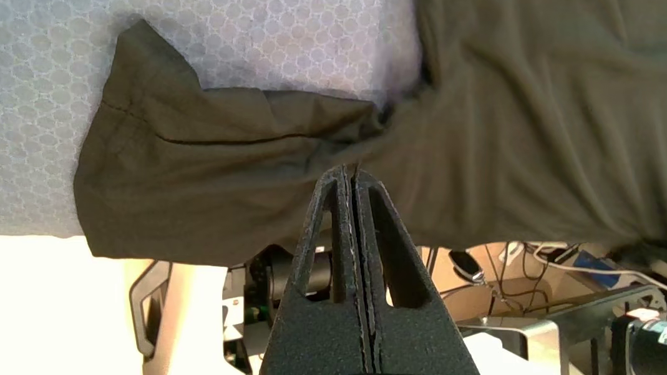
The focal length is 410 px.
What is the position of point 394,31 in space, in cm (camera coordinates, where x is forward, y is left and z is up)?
(21.6, -3.2, 8.2)

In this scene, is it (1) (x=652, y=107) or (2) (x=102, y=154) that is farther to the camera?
(1) (x=652, y=107)

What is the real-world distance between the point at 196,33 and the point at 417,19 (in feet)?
0.375

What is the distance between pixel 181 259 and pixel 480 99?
21.1 cm

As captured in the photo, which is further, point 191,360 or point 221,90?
point 191,360

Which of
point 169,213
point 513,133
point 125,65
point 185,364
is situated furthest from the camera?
point 185,364

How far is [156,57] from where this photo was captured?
15.8 centimetres

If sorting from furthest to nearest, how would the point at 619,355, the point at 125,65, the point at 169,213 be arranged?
the point at 619,355 > the point at 169,213 > the point at 125,65

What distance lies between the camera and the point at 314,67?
0.679 ft

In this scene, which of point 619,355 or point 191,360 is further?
point 191,360

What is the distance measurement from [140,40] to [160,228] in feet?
0.340

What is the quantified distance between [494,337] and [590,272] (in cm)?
101.2

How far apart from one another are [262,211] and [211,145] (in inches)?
2.37

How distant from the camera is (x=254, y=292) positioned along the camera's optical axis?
0.793m

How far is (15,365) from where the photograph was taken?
2.400 ft

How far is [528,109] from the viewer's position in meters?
0.265

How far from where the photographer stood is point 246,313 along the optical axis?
0.801m

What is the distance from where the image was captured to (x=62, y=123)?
0.174m

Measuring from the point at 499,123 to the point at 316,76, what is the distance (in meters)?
0.130

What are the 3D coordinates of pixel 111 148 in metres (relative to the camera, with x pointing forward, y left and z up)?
(0.179, 0.101, 0.017)

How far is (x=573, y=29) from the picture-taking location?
0.254 m

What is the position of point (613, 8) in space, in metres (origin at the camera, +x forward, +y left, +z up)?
(0.258, -0.171, 0.110)

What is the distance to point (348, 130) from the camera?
0.225 m
